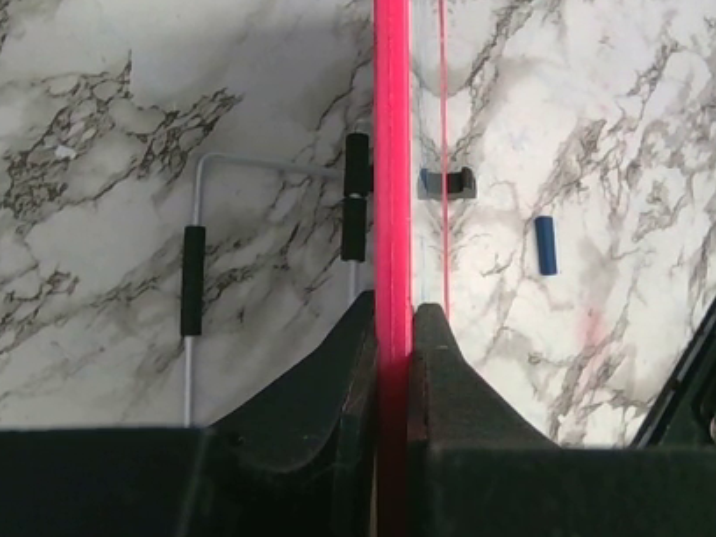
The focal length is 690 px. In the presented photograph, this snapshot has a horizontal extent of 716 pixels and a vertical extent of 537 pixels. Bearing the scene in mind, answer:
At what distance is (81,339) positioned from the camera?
320 millimetres

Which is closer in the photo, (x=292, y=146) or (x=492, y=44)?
(x=292, y=146)

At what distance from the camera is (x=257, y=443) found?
0.075m

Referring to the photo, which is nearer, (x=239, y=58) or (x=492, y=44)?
(x=239, y=58)

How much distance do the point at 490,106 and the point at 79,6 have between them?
260 millimetres

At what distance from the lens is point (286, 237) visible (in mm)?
376

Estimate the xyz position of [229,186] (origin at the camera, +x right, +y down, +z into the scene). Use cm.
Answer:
(-6.6, -4.2, 36.0)

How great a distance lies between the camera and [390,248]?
115mm

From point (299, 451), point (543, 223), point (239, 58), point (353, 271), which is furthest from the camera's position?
point (543, 223)

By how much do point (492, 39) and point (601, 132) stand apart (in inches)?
5.01

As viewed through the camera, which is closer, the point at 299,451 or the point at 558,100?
the point at 299,451

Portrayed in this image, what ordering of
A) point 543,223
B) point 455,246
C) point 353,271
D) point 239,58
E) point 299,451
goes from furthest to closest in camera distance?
point 543,223, point 455,246, point 353,271, point 239,58, point 299,451

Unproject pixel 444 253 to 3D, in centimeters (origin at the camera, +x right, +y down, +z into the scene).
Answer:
(5.6, -1.0, 43.5)

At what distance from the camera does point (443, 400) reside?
0.089 metres

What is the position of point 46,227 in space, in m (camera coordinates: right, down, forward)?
(-0.136, -0.019, 0.314)

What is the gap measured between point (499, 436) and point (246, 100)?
31.7cm

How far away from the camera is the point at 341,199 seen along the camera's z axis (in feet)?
1.297

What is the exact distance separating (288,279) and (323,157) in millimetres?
73

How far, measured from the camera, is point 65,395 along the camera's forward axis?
31.6 cm

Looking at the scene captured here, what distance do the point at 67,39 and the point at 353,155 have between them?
0.506 feet

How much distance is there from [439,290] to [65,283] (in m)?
0.212

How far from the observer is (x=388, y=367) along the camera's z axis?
10.8 centimetres

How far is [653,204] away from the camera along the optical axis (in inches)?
22.04
